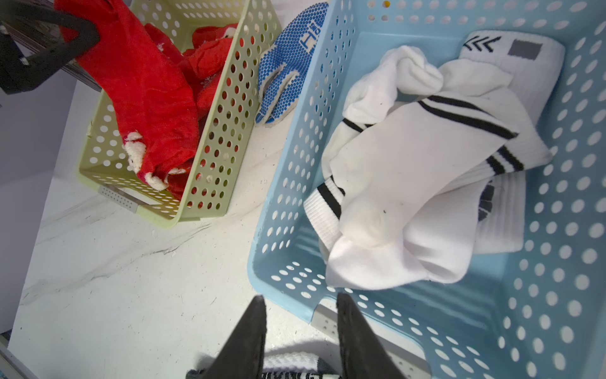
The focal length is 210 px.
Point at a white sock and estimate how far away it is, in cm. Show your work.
Position in the image: (405, 73)
Edges: (343, 107), (428, 63)
Size in the image = √((428 - 343)² + (107 - 63)²) = 96 px
True size ≈ 9.1 cm
Depth = focal length · true size / size in the image = 210 · 9.1 / 96 = 19.9 cm
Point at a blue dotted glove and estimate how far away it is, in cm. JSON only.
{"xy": [287, 58], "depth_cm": 28.7}
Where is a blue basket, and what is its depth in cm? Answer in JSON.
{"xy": [518, 321], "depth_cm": 15.7}
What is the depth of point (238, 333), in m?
0.071
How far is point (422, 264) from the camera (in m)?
0.164
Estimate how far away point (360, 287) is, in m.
0.177
